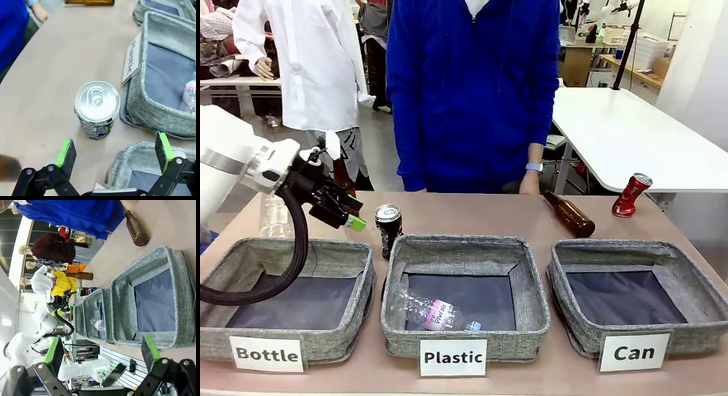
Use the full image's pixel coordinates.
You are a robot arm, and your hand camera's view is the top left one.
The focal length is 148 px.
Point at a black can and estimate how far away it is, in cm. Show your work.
Pixel: (97, 108)
Edges: (75, 100), (115, 117)
Span in the image = √((115 − 75)² + (117 − 100)²) = 43 px
Actual span ≈ 5.3 cm
Depth = focal length × actual span / span in the image = 148 × 5.3 / 43 = 18.2 cm
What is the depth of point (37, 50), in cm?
39.7
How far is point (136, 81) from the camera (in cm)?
25.5
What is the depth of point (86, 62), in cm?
36.7
